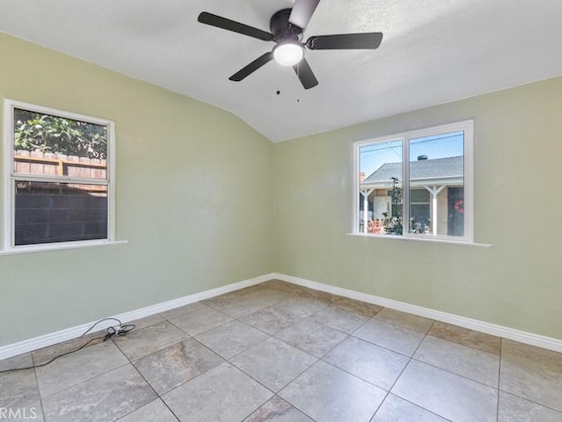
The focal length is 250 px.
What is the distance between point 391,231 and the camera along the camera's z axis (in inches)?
138

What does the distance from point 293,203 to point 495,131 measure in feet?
9.06

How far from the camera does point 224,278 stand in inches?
153

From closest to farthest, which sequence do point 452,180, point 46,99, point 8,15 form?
point 8,15
point 46,99
point 452,180

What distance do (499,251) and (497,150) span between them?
1.06m

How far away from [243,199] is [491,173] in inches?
127

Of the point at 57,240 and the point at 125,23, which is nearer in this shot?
the point at 125,23

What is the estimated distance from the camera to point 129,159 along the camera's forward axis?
286 centimetres

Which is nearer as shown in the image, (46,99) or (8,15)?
(8,15)

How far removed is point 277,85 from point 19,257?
124 inches

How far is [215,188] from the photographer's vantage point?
148 inches

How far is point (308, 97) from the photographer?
3244 millimetres

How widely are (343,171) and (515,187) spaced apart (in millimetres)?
1913

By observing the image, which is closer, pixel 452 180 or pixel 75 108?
pixel 75 108

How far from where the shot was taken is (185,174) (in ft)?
11.1

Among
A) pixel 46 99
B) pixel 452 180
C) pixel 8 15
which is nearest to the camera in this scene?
pixel 8 15

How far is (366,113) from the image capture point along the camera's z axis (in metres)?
3.39

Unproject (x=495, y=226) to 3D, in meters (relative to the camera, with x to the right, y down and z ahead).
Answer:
(2.27, 0.17, 2.72)

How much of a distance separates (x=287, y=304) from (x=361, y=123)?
109 inches

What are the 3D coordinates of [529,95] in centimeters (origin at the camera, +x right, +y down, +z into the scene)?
(246, -114, 254)

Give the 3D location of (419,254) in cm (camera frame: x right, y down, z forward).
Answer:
(173, 54, 319)

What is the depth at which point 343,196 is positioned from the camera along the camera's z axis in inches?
151

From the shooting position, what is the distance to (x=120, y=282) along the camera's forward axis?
281 cm
